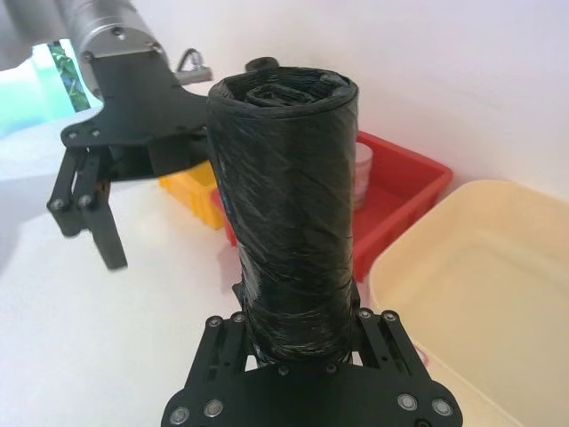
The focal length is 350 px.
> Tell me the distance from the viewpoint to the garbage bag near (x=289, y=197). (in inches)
3.4 in.
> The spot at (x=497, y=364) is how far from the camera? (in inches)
It's about 12.3 in away.
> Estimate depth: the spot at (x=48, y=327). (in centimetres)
35.6 cm or so.
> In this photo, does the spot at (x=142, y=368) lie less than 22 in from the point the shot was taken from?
yes
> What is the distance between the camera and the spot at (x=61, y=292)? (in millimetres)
Approximately 389 mm.
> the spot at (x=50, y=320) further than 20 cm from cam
yes
